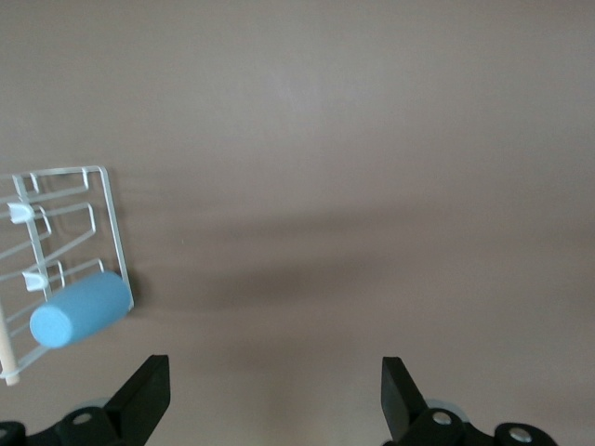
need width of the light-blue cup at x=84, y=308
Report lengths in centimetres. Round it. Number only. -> 7
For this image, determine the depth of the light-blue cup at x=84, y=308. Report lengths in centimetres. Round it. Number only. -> 44
